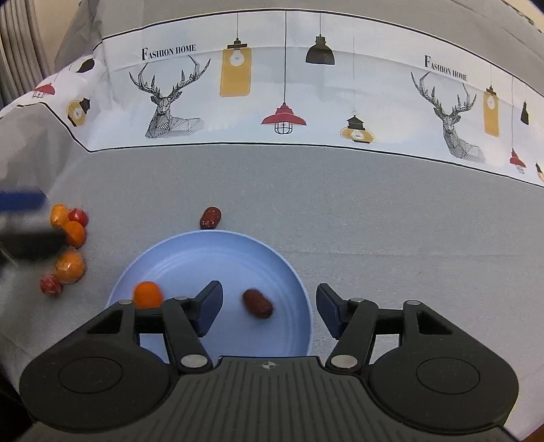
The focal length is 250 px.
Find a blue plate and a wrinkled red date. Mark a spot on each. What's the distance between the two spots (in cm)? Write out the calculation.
Blue plate: pixel (186, 261), depth ≈ 26.3 cm
Wrinkled red date: pixel (255, 303), depth ≈ 22.3 cm
Offset across the image ≈ 8.4 cm
Depth offset = 26.3 - 22.3 = 4.0 cm
Total distance = √(offset across the image² + depth offset²) = √(8.4² + 4.0²) = 9.3 cm
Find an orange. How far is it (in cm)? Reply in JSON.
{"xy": [148, 296], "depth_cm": 20.7}
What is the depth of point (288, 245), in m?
0.285
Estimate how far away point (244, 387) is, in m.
0.048
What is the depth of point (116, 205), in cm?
32.9
